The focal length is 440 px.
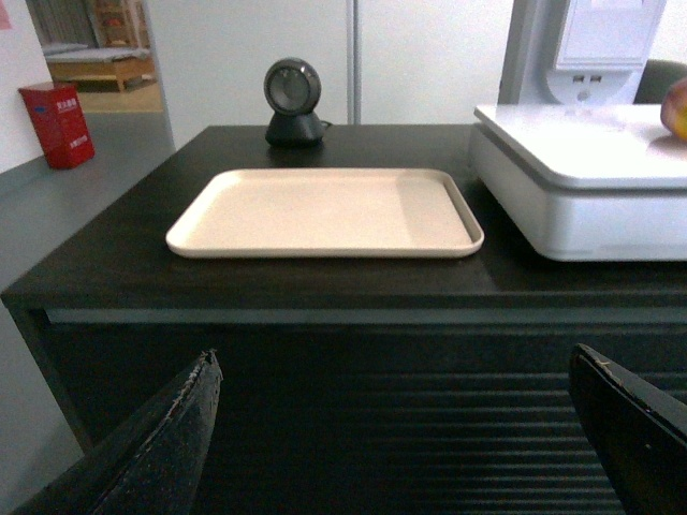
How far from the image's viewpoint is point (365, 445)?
0.43 m

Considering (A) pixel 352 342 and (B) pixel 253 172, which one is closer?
(A) pixel 352 342

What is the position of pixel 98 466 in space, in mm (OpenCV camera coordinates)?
(-39, 31, 67)

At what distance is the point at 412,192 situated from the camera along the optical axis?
1.744ft

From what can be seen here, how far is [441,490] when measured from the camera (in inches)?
18.16

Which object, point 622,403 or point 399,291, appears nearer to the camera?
point 622,403

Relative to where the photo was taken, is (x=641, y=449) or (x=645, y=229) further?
(x=645, y=229)

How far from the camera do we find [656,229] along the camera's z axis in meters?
0.34

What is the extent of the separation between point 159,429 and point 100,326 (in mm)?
352

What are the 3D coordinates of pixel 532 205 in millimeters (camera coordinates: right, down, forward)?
(156, -54, 374)

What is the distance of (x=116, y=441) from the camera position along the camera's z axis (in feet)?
0.23

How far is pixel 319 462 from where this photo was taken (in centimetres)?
43.7

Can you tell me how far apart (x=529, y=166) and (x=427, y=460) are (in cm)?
30.4

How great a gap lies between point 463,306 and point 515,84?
1.478 ft

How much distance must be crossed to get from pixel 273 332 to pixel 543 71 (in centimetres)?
52.7

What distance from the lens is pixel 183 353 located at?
0.38 meters

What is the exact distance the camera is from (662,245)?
347 millimetres
